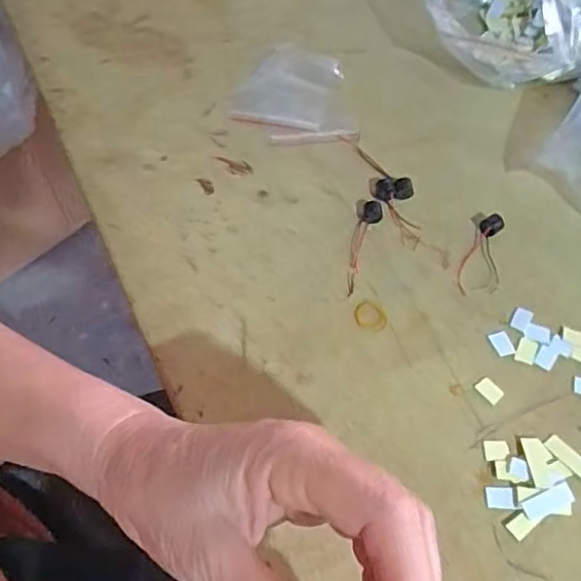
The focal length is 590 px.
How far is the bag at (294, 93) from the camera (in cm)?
42.1
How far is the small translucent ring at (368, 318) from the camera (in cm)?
34.5
